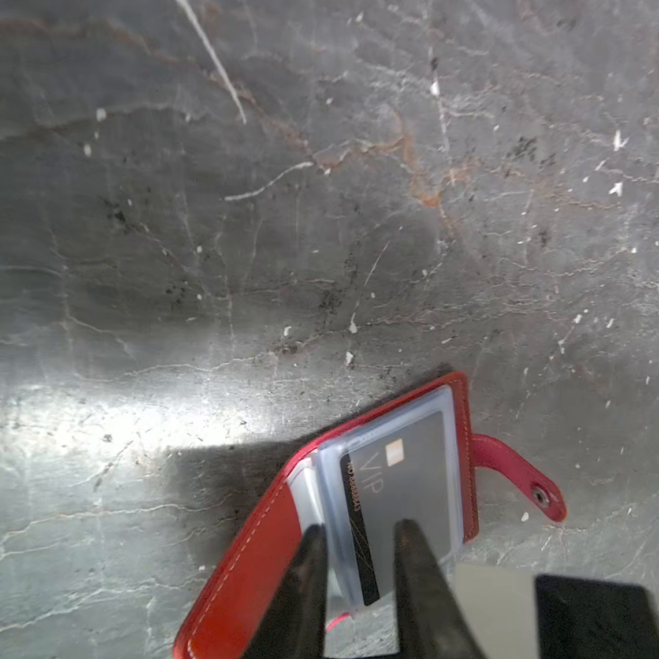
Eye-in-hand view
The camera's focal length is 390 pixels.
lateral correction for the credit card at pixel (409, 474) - 2 centimetres to the right
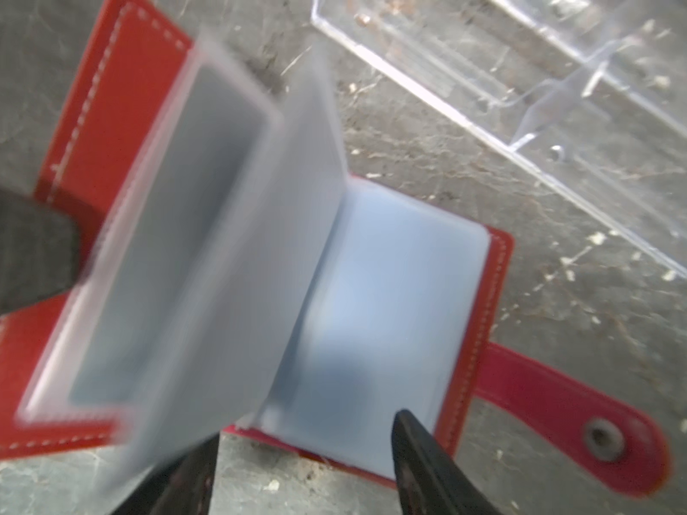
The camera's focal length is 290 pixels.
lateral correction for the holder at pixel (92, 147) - 5 centimetres to the left
